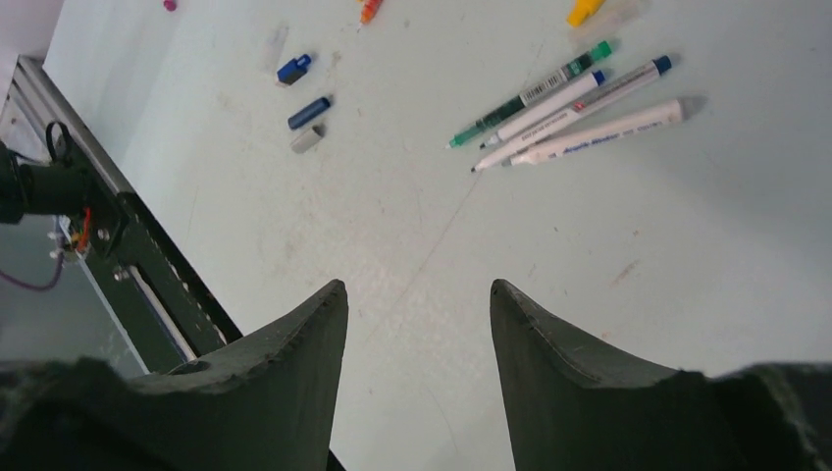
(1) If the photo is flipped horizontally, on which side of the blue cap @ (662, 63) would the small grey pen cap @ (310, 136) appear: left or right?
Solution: right
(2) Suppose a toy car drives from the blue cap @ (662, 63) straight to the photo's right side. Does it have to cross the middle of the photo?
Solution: no
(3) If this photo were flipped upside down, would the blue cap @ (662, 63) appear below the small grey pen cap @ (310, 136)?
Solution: yes
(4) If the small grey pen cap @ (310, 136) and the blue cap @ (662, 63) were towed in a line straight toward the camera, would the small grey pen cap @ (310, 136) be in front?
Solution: no
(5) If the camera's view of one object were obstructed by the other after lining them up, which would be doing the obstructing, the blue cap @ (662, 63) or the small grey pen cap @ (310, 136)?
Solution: the blue cap
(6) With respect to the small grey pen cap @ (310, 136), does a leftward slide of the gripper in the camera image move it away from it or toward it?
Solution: toward it
